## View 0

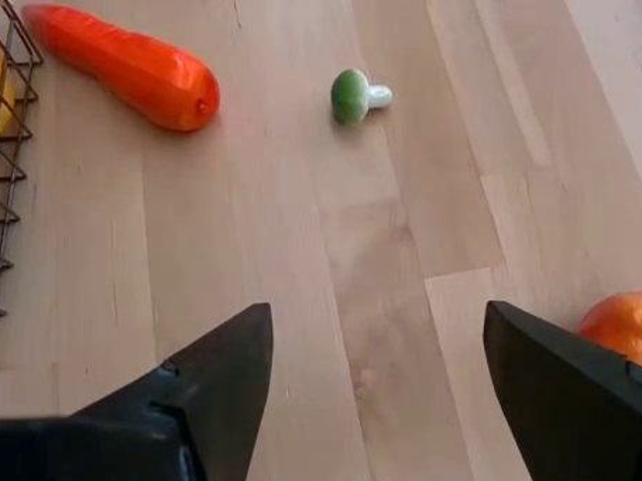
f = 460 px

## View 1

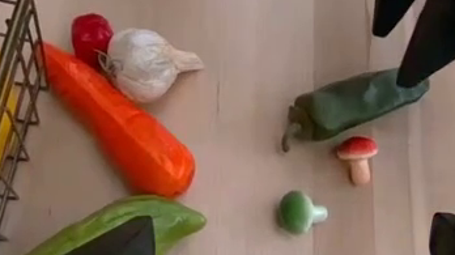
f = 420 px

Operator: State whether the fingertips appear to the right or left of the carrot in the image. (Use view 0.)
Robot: right
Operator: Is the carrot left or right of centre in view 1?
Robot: left
